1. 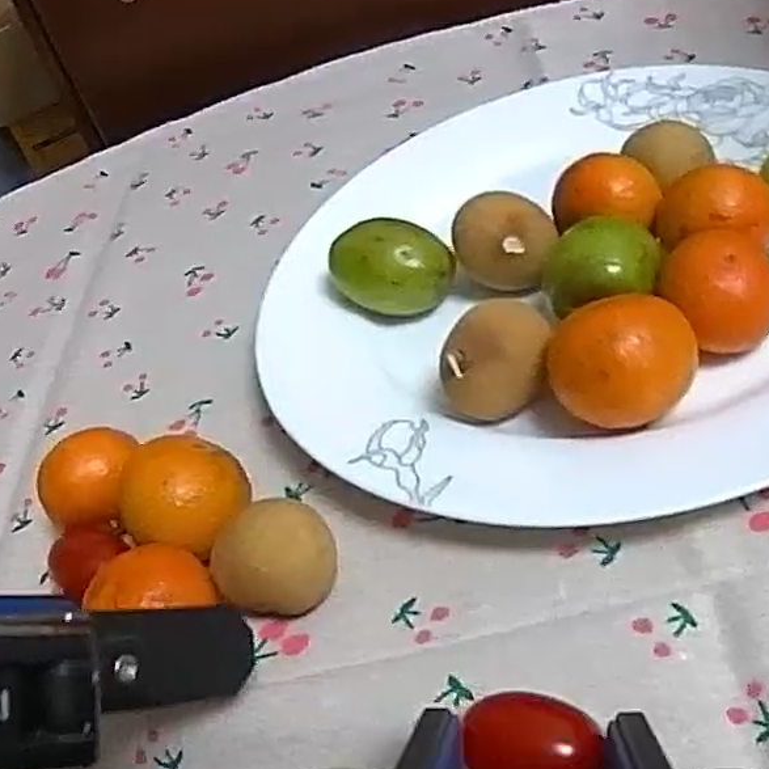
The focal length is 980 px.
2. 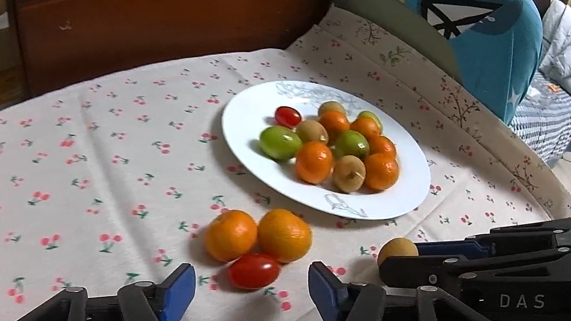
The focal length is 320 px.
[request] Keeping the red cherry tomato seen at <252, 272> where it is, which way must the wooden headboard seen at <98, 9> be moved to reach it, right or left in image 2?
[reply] Right
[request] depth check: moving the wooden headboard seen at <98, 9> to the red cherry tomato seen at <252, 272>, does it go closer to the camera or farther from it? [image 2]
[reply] Closer
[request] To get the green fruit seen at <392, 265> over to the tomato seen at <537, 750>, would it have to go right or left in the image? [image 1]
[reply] Right
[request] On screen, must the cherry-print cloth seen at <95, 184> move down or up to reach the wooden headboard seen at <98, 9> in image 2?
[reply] Up
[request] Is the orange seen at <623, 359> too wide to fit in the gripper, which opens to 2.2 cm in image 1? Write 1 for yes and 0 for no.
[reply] 1
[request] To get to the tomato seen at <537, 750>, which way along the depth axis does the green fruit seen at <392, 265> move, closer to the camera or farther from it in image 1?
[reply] Closer
